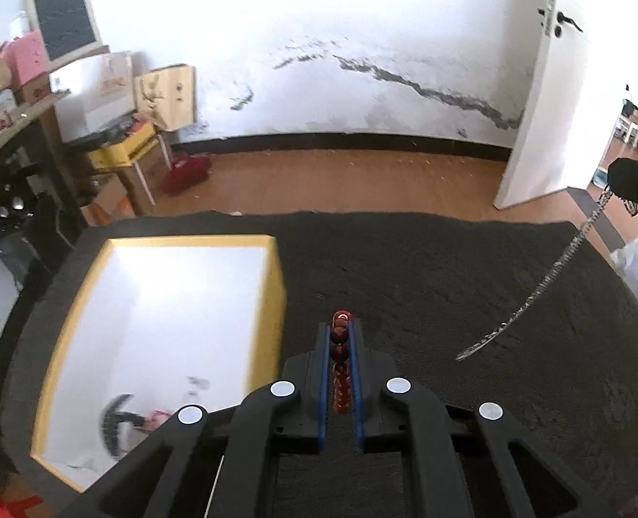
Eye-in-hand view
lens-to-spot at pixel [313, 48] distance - 1173 millimeters
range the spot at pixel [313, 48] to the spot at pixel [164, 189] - 1031 millimeters
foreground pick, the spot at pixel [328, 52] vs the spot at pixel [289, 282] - the spot at pixel [289, 282]
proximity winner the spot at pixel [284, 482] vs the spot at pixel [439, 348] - the spot at pixel [284, 482]
